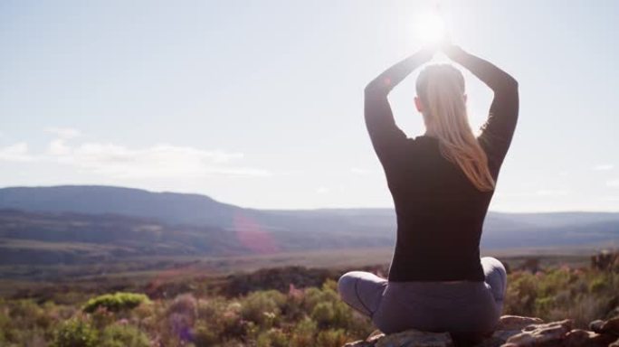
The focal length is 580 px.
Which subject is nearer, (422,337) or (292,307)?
(422,337)

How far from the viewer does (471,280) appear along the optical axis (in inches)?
126

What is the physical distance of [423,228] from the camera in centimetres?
315

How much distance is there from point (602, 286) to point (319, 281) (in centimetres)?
1099

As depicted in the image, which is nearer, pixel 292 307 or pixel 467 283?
pixel 467 283

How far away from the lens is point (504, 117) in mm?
3338

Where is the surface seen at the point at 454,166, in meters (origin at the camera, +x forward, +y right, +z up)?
(3.10, 0.77, 0.04)

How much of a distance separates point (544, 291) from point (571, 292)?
19.5 inches

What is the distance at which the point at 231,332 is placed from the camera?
10.5 m

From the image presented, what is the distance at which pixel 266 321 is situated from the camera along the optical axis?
10.8m

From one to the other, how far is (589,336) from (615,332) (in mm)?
147

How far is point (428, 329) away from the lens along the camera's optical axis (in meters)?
3.23

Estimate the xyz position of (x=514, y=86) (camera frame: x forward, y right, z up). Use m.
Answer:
(3.40, 1.19, 0.51)

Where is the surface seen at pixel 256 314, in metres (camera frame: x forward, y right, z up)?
(11.47, -1.04, -2.76)

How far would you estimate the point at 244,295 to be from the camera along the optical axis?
18906 millimetres

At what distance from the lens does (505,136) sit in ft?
10.8

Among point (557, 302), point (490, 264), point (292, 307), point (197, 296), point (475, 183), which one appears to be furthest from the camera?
point (197, 296)

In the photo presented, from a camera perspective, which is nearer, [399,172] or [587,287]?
[399,172]

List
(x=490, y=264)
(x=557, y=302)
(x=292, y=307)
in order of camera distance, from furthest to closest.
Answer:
1. (x=292, y=307)
2. (x=557, y=302)
3. (x=490, y=264)

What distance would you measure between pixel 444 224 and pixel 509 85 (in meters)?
0.94

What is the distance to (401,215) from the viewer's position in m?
3.22

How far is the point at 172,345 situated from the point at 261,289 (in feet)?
31.9

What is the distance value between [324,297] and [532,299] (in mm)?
4152
